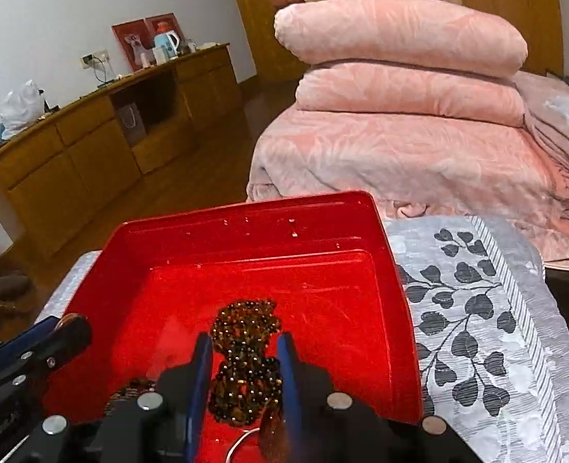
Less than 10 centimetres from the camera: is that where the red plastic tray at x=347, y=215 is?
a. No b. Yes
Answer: a
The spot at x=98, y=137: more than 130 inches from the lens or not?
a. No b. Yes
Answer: a
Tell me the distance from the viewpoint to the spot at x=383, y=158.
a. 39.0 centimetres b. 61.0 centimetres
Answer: b
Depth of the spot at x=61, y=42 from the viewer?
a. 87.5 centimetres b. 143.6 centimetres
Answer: b
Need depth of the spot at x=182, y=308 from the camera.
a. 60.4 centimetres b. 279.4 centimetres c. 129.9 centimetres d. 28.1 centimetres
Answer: d
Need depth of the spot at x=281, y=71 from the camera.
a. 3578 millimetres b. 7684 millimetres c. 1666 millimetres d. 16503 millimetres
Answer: a
